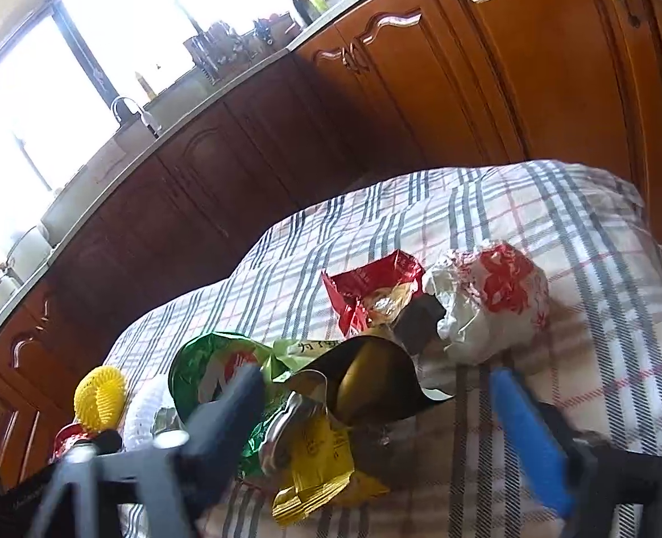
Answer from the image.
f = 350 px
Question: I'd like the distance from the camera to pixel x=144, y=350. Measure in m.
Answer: 0.492 m

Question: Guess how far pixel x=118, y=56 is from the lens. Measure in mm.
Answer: 1536 mm

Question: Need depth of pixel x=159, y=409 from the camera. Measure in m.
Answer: 0.241 m

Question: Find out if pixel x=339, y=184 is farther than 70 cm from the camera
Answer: yes

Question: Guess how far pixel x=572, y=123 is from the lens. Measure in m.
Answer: 0.551 m

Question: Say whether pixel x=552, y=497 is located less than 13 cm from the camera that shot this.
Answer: yes

